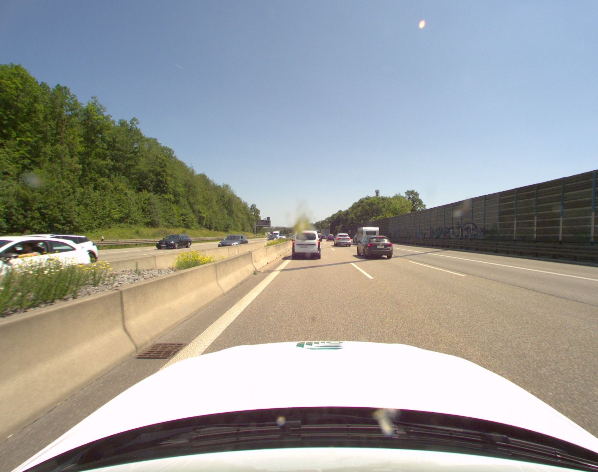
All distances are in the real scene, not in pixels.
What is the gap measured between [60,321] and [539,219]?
24425 millimetres

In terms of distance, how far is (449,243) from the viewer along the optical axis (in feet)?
93.2

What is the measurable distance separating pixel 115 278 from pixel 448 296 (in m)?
7.31

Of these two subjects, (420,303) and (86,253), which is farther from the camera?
(86,253)

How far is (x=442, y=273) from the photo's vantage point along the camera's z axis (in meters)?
10.6

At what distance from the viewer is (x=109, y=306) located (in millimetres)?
3650

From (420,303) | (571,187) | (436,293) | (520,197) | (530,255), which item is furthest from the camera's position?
(520,197)

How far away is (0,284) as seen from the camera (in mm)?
3281

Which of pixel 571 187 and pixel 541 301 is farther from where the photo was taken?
pixel 571 187

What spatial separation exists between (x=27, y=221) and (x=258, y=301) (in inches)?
1346

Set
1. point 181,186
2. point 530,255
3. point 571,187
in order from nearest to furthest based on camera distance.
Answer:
point 571,187 → point 530,255 → point 181,186

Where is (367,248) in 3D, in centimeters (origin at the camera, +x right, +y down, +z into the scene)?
(424, 75, 1736)

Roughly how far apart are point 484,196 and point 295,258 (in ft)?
61.8

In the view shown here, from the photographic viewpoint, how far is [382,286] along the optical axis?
8.14 meters

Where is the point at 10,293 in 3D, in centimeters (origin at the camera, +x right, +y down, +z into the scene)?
(-282, 55, 301)

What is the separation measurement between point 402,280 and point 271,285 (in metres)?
4.18

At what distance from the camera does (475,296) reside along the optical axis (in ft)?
21.8

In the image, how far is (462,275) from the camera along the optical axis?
10131 millimetres

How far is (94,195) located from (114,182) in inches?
353

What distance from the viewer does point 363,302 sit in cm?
626

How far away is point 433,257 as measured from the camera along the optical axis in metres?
18.2

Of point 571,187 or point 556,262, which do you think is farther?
point 571,187

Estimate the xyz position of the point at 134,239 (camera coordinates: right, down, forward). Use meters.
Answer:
(-19.02, 0.45, 34.66)
